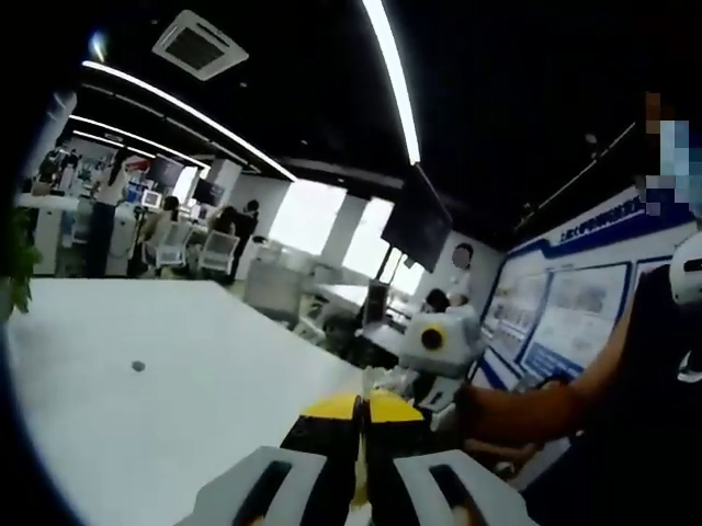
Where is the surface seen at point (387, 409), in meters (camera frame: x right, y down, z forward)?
(0.011, 0.054, 0.092)

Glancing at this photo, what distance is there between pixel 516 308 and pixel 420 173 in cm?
265.0

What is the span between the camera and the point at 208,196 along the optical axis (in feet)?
9.341

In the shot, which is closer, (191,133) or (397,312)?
(397,312)

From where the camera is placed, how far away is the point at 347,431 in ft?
0.256

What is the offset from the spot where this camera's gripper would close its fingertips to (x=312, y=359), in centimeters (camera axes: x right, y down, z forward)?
(-18.8, 22.4, 69.9)

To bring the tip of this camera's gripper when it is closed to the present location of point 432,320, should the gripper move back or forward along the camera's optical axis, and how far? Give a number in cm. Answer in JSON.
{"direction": "forward", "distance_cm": 9.6}

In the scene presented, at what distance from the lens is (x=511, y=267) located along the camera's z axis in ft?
11.283

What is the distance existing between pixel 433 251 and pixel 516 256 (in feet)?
10.351

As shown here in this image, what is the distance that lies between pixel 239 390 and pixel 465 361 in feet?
1.754

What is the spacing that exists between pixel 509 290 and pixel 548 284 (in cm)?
121.8

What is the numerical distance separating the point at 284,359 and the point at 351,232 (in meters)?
4.709

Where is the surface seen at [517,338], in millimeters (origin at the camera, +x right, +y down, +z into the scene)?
(1807, 608, 2254)

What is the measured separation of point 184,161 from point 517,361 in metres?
8.745

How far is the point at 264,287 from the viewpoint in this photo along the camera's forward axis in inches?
61.01

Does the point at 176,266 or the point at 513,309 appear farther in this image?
the point at 513,309

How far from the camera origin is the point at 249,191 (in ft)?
18.710

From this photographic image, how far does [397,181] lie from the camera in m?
4.110

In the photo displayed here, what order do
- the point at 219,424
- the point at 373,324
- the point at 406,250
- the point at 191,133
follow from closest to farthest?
the point at 219,424, the point at 406,250, the point at 373,324, the point at 191,133

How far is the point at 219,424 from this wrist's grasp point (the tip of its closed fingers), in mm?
437

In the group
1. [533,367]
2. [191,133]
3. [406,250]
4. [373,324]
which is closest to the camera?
[406,250]

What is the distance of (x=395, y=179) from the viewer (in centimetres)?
411.8

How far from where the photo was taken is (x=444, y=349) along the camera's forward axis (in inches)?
8.36

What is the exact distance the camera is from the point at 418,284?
180.42 inches

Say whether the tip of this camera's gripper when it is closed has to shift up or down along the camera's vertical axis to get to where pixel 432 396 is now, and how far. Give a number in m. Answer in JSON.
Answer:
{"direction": "down", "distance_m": 0.067}

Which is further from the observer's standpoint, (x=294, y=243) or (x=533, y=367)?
(x=294, y=243)

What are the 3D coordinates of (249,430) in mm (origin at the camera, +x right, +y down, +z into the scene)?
(-240, 304, 379)
